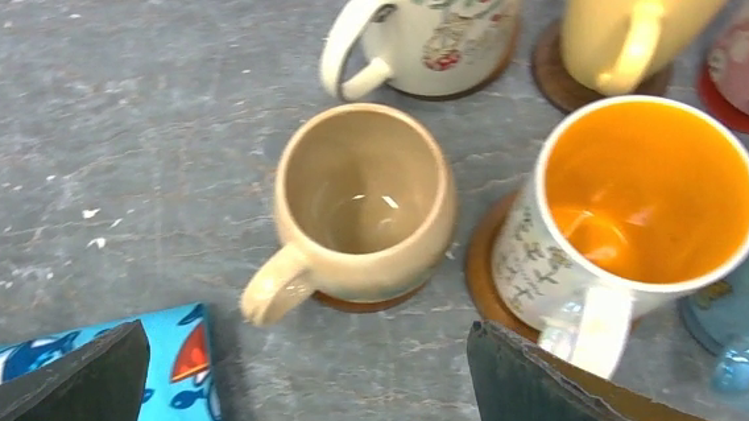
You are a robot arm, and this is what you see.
<question>Do you think the beige cup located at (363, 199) is too wide for the gripper fingers if they open to 20 cm?
(A) Yes
(B) No</question>
<answer>B</answer>
<question>If the brown coaster located at (569, 95) stays put, which way does the beige cup go to reach it, right or left?
(A) left
(B) right</question>
<answer>B</answer>
<question>is the beige cup down or up from the brown coaster located at (569, 95) in the photo? choose one
(A) up
(B) down</question>
<answer>B</answer>
